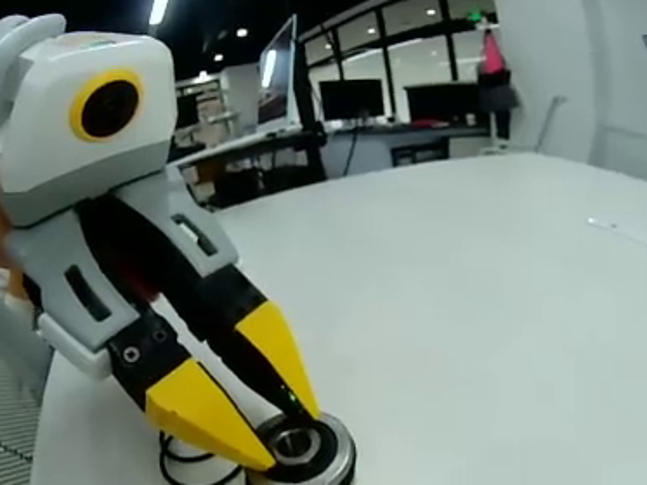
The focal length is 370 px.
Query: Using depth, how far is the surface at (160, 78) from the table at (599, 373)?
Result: About 241 millimeters apart.
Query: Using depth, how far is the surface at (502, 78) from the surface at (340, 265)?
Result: About 2166 millimeters apart.
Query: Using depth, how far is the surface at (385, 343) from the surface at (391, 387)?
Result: About 35 millimeters apart.
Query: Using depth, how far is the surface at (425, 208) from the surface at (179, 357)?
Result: About 382 millimeters apart.
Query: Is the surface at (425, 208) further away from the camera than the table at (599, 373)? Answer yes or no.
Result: Yes.
